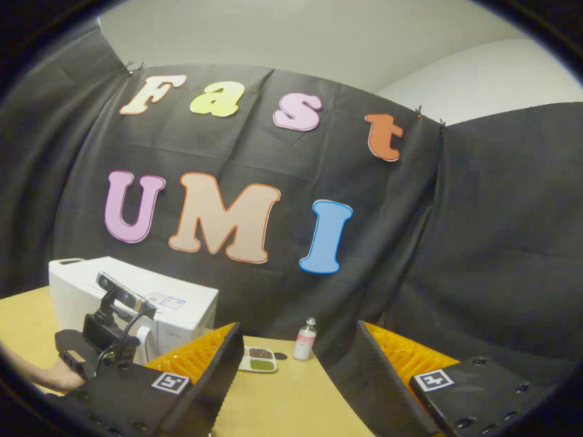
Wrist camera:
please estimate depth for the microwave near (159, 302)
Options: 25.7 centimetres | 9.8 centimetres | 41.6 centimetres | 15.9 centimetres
41.6 centimetres

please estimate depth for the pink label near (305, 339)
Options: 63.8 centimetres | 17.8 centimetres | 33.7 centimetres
63.8 centimetres

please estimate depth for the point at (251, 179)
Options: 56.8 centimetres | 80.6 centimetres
80.6 centimetres

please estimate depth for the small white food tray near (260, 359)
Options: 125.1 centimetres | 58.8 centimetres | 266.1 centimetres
58.8 centimetres

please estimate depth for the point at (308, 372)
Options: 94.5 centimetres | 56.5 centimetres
56.5 centimetres

